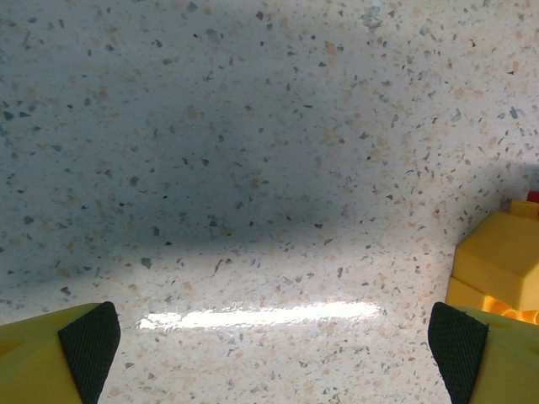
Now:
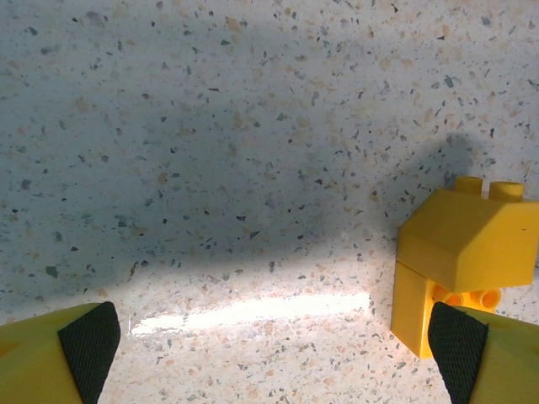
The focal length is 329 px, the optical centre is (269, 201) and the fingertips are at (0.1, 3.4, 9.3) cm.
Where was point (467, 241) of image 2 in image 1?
[531, 263]
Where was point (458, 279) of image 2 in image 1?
[523, 298]
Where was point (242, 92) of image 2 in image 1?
[332, 110]
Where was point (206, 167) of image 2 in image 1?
[293, 177]
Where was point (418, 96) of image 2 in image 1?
[485, 124]
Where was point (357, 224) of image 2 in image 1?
[419, 238]
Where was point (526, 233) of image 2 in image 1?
out of view
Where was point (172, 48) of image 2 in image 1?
[276, 66]
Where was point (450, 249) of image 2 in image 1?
[513, 269]
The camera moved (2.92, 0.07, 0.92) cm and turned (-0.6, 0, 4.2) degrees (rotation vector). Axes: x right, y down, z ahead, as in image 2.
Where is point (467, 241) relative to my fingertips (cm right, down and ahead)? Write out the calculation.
In image 1: (531, 263)
Lens distortion: small
Without the rotation = (531, 263) rotated by (0.6, 0, -4.2) degrees = (534, 240)
Disparity in x = 534 - 467 = 67 px
Pixels from centre = 534 - 269 = 265 px
Depth = (focal length * move right - pixels from centre * move ahead) / disparity = (329 * 2.92 - 265 * 0.92) / 67 = (960.68 - 243.8) / 67 = 716.88 / 67 = 10.7 cm
Right of the camera = (x - centre x) * depth / focal length = (467 - 269) * 10.7 / 329 = 6.4 cm
Down from the camera = (y - centre y) * depth / focal length = (241 - 201) * 10.7 / 329 = 1.3 cm
Offset = (right, down, depth) - fingertips = (6.4, 1.3, 10.7) - (0.1, 3.4, 9.3) = (6.3, -2.1, 1.4) cm
Between the fingers? no
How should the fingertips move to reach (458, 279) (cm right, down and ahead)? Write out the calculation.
In image 1: (523, 298)
Lens distortion: small
Without the rotation = (523, 298) rotated by (0.6, 0, -4.2) degrees = (529, 275)
Disparity in x = 529 - 458 = 71 px
Pixels from centre = 529 - 269 = 260 px
Depth = (focal length * move right - pixels from centre * move ahead) / disparity = (329 * 2.92 - 260 * 0.92) / 71 = (960.68 - 239.2) / 71 = 721.48 / 71 = 10.2 cm
Right of the camera = (x - centre x) * depth / focal length = (458 - 269) * 10.2 / 329 = 5.9 cm
Down from the camera = (y - centre y) * depth / focal length = (279 - 201) * 10.2 / 329 = 2.4 cm
Offset = (right, down, depth) - fingertips = (5.9, 2.4, 10.2) - (0.1, 3.4, 9.3) = (5.8, -1.0, 0.9) cm
Between the fingers? no
